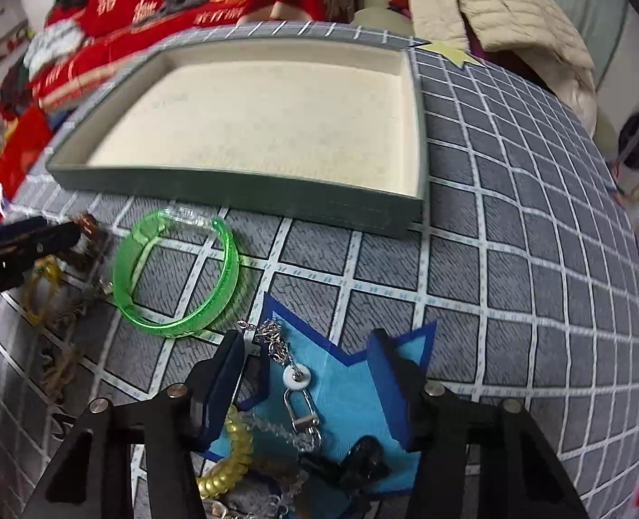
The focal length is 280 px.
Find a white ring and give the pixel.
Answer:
[295,384]

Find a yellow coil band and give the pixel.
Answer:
[230, 460]

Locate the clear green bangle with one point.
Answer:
(175, 274)

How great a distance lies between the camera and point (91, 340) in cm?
11.8

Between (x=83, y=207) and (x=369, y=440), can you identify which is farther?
(x=83, y=207)

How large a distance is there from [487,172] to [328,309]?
16.1 cm

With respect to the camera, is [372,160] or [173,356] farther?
[372,160]

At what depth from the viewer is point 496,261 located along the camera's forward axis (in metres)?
0.15

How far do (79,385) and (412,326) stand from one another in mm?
191

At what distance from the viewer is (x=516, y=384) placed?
4.46 inches

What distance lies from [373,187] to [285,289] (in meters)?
0.08

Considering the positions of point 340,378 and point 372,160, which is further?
point 372,160

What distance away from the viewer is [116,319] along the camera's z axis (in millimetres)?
125

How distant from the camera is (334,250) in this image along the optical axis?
147 millimetres

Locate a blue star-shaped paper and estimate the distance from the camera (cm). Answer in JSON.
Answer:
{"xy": [348, 406], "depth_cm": 11.2}

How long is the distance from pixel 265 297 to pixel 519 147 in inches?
10.26

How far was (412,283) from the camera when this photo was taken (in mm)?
139

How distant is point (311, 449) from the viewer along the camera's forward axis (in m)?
0.10

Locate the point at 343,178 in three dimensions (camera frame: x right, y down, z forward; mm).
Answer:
(15, -50, 167)

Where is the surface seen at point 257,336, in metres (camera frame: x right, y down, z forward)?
(-0.029, 0.036, 0.126)

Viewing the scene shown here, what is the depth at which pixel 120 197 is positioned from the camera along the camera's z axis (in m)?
0.16
